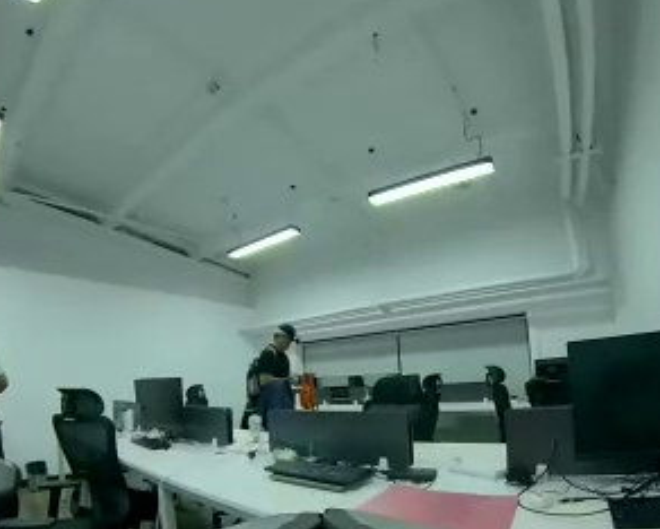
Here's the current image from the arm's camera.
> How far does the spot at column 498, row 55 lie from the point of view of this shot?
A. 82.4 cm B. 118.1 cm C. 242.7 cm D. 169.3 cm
C
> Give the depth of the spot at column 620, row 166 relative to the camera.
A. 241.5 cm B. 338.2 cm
A
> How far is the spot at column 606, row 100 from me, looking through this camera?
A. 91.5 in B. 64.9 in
A
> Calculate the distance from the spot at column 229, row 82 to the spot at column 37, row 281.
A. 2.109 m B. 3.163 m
B
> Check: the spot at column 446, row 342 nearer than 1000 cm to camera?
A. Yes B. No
A
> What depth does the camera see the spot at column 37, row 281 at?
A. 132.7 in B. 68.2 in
A
